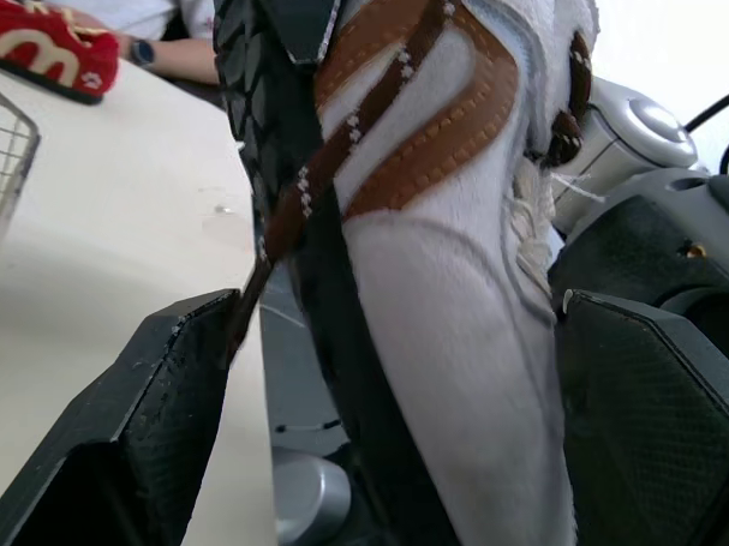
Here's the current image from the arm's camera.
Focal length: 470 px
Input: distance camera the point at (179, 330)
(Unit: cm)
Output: 7.2
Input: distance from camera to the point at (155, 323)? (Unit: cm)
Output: 7.4
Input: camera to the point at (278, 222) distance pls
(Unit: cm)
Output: 8.4
